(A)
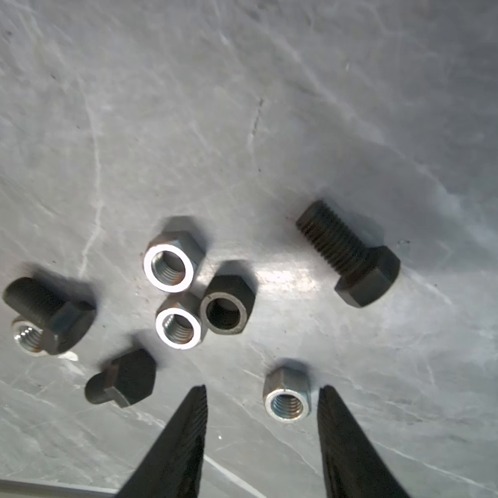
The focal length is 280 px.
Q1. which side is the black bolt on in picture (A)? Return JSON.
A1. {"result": "right"}

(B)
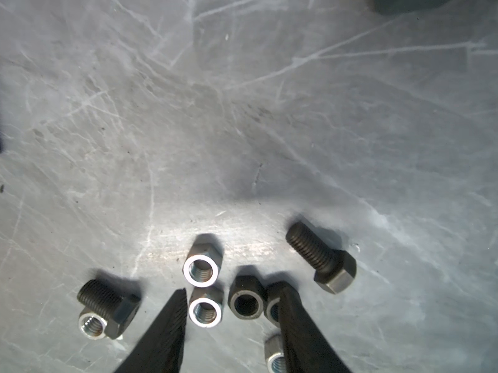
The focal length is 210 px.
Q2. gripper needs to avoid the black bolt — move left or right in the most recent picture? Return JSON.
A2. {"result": "right"}

